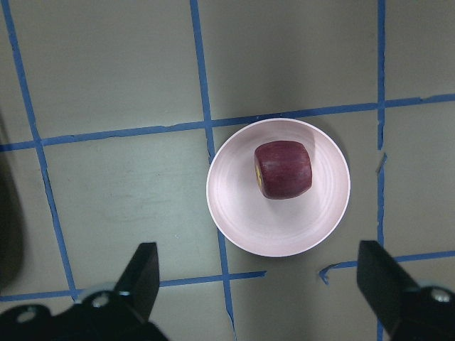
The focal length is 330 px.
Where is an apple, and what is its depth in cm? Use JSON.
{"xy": [281, 161], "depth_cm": 40.1}
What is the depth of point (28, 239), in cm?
49.9
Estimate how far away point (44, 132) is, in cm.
46.2
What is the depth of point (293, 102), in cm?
45.9
